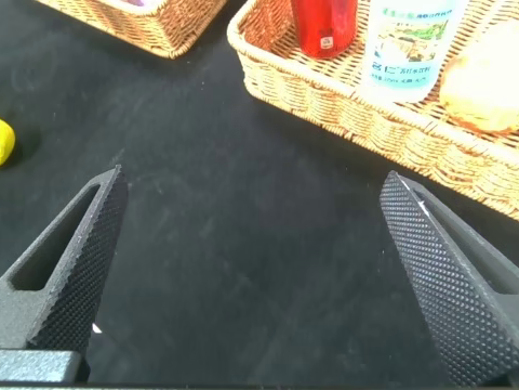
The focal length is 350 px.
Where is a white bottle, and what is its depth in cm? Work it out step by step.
Position in the image: (411, 25)
Edge pixels: (366, 43), (447, 53)
Span in pixels = sqrt((447 - 366)^2 + (53 - 43)^2) = 82 px
True span: about 5.7 cm
Distance = focal length * true span / span in pixels = 350 * 5.7 / 82 = 24.3 cm
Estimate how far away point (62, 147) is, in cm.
40.6
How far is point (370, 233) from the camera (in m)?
0.278
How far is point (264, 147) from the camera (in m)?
0.333
